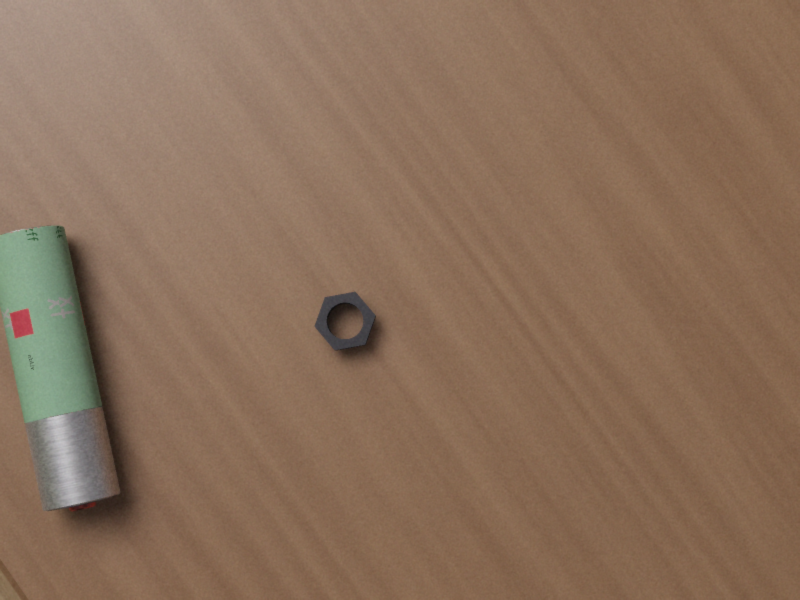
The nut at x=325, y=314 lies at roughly 15.0 in from the camera.
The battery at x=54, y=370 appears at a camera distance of 14.6 in.
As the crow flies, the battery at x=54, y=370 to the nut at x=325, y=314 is 2.5 in.
